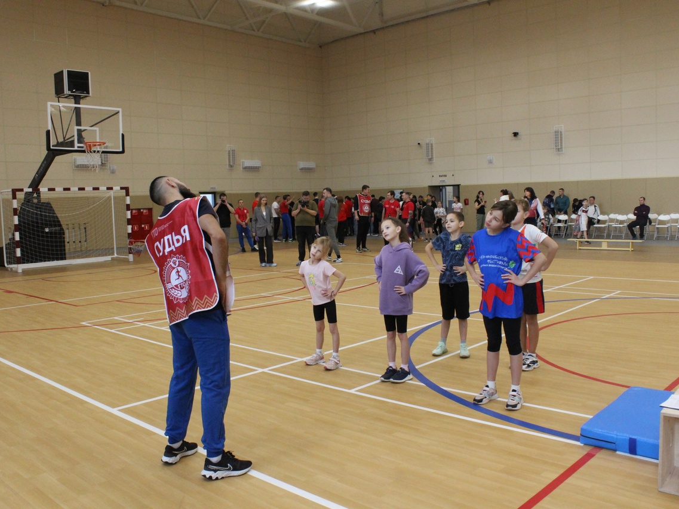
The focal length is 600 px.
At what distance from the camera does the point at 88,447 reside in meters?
4.20

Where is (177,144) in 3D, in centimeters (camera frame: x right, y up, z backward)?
(-630, 426, -2317)

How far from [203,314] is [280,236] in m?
22.5

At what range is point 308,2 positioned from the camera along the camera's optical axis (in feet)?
72.6

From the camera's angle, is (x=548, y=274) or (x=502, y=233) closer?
(x=502, y=233)

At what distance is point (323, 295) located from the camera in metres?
5.88

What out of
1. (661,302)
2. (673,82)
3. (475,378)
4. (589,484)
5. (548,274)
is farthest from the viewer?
(673,82)

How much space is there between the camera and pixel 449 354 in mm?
6425

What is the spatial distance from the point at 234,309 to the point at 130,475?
5692 millimetres

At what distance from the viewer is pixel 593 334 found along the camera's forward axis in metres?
7.04

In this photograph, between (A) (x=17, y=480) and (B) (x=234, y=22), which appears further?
(B) (x=234, y=22)

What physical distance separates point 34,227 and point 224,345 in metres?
14.9

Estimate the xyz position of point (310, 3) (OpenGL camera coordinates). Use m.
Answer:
(-1.09, 9.39, -22.27)

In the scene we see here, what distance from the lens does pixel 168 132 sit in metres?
22.9

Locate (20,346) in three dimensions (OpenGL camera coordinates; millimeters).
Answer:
(-3923, -1139, -7362)

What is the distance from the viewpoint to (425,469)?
3.67m

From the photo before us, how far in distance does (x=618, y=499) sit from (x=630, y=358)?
3134 millimetres

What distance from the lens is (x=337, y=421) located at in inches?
179

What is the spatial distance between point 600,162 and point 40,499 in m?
21.0

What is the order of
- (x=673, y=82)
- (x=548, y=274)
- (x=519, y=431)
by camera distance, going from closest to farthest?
1. (x=519, y=431)
2. (x=548, y=274)
3. (x=673, y=82)

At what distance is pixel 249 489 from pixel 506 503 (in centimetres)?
145

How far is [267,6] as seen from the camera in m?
21.6

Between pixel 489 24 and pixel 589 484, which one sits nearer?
pixel 589 484
